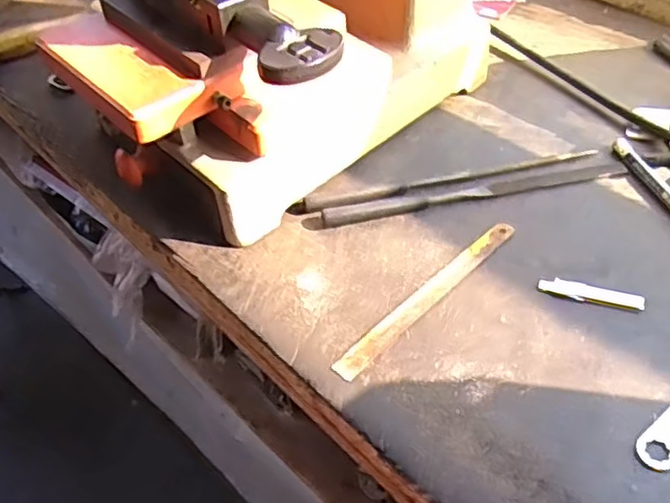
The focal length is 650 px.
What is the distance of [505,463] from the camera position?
0.876 feet

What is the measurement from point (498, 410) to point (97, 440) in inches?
36.33

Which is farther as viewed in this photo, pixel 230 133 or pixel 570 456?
pixel 230 133

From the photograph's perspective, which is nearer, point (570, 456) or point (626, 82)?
point (570, 456)

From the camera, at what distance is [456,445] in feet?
0.899

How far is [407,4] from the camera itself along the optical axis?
1.242 ft

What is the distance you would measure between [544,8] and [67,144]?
359 millimetres

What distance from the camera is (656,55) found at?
44.1 centimetres

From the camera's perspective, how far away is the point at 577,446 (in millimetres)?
269

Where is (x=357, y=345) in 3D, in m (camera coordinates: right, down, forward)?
(0.011, 0.045, 0.308)

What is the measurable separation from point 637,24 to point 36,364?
1058mm

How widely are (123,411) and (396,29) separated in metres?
0.883

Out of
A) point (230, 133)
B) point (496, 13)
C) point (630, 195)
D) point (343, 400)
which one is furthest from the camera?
point (496, 13)

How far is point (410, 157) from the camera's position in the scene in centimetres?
39.0

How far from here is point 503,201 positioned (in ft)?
1.191

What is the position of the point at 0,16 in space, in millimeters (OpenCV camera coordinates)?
(-270, -190, 524)

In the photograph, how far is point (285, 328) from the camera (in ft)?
1.036

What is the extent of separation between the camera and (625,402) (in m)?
0.280

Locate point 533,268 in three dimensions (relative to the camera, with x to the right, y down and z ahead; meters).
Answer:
(0.102, 0.009, 0.332)

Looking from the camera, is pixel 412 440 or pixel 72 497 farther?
pixel 72 497

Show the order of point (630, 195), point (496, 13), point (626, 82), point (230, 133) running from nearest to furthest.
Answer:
point (230, 133), point (630, 195), point (626, 82), point (496, 13)

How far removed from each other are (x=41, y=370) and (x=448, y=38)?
98.4cm

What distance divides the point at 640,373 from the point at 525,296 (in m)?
0.062
